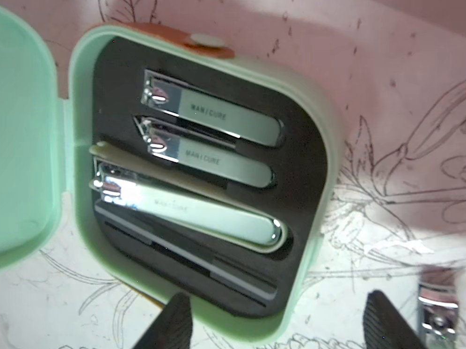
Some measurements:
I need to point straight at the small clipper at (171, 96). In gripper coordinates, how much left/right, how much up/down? 40 mm to the left; 47 mm up
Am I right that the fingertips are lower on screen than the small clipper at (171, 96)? yes
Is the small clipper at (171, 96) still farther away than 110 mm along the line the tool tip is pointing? no
